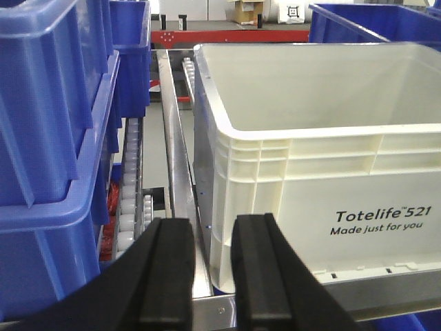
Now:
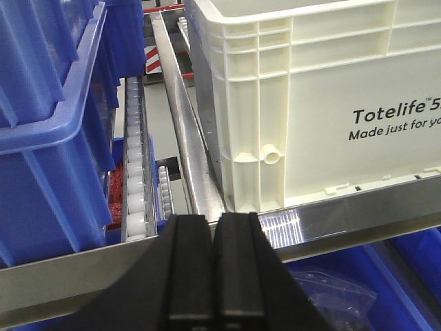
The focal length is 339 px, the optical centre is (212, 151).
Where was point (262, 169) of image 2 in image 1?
hidden
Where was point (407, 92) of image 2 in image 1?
[386, 201]
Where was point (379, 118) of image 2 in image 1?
[359, 219]
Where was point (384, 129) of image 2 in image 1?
[363, 228]
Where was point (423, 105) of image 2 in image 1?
[399, 212]
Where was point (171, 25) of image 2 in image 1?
[175, 63]
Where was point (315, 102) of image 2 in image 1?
[303, 203]
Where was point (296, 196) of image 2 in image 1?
hidden
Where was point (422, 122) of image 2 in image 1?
[396, 225]
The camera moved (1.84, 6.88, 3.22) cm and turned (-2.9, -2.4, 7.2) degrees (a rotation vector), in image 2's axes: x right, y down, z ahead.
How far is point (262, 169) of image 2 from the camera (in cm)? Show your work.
Same point in image 1: hidden, so can't triangulate
Estimated depth ≈ 35.8 cm
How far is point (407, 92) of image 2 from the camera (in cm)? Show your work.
Same point in image 1: (386, 201)
Lens distortion: small
Without the rotation = (386, 201) rotated by (2.9, 2.4, -7.2) degrees = (407, 161)
Parallax in y = 161 - 92 = 69 px
Pixels from centre = 161 - 151 = 10 px
Depth = (focal length * move down - pixels from centre * move ahead) / parallax = (339 * 6.88 - 10 * 3.22) / 69 = (2332.32 - 32.2) / 69 = 2300.12 / 69 = 33.3 cm
